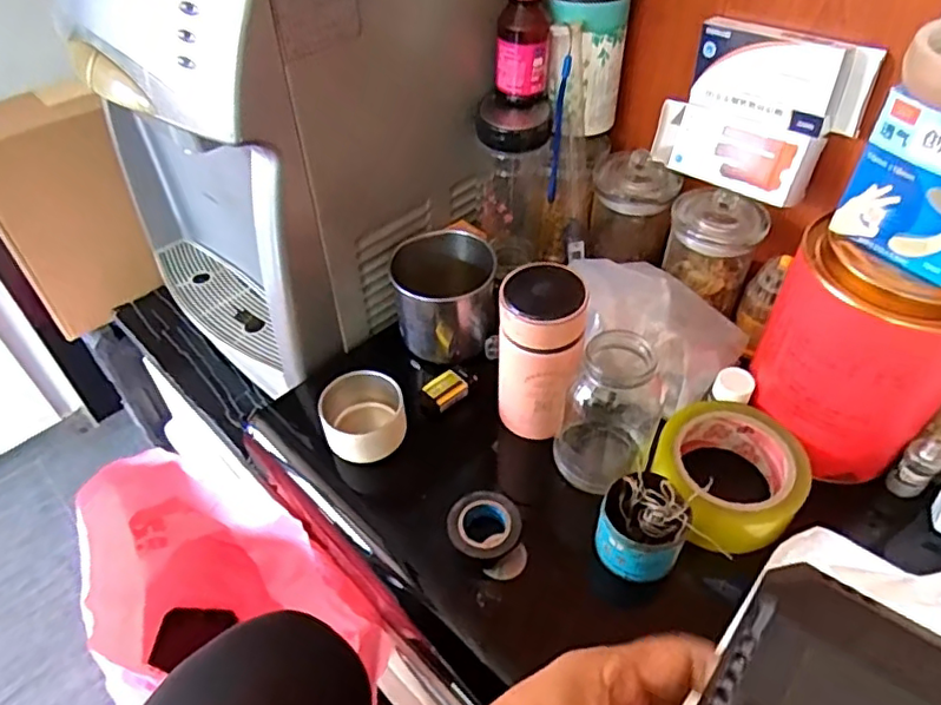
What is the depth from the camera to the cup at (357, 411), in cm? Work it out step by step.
Edge pixels: (362, 370), (362, 464)
True size across the view ~ 7.7 cm
Size in the image = 464 - 370 = 94 px
Focal length ~ 670 px
Depth = focal length * true size / size in the image = 670 * 7.7 / 94 = 54.9 cm
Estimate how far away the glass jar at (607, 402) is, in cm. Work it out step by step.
Edge pixels: (637, 333), (584, 492)
True size across the view ~ 12.3 cm
Size in the image = sqrt((637 - 584)**2 + (492 - 333)**2) = 168 px
Depth = focal length * true size / size in the image = 670 * 12.3 / 168 = 49.1 cm
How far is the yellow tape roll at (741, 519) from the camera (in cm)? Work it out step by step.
Edge pixels: (650, 470), (811, 470)
True size across the view ~ 11.9 cm
Size in the image = 811 - 650 = 161 px
Depth = focal length * true size / size in the image = 670 * 11.9 / 161 = 49.5 cm
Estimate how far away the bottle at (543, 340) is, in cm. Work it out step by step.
Edge pixels: (544, 262), (541, 440)
True size across the view ~ 13.7 cm
Size in the image = sqrt((544 - 541)**2 + (440 - 262)**2) = 178 px
Depth = focal length * true size / size in the image = 670 * 13.7 / 178 = 51.6 cm
